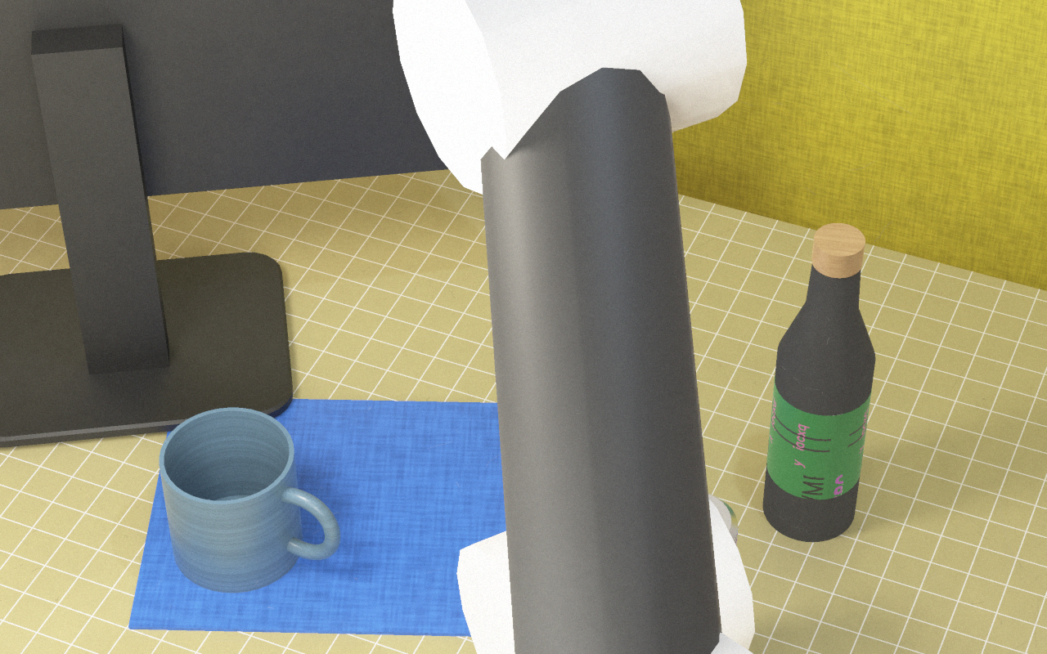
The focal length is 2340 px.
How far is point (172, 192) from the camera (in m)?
1.544
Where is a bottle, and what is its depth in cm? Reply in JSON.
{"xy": [821, 397], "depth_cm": 142.0}
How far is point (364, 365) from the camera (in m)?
1.631
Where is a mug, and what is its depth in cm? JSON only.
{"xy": [243, 526], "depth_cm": 143.6}
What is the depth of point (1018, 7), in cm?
165.0
